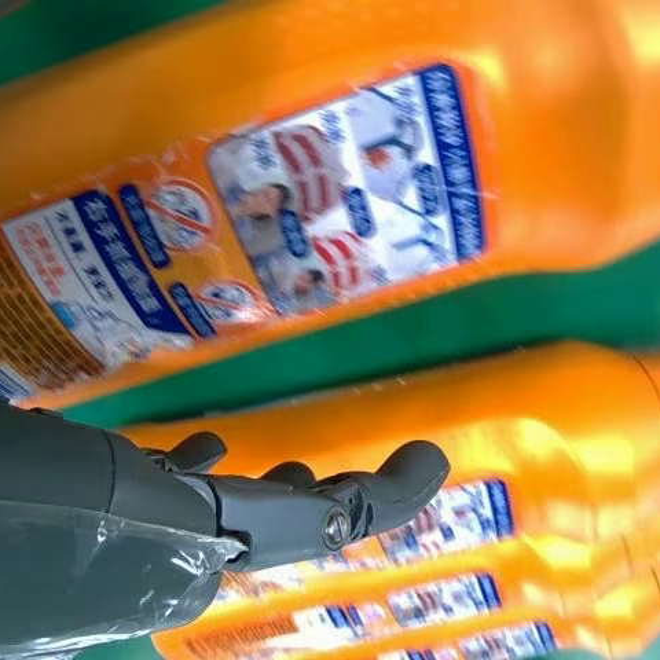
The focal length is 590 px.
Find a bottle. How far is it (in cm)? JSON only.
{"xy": [308, 161], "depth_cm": 13.3}
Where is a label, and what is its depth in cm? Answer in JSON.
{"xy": [348, 184], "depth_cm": 13.7}
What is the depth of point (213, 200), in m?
0.137
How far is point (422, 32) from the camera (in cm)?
12.3
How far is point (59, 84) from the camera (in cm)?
14.0
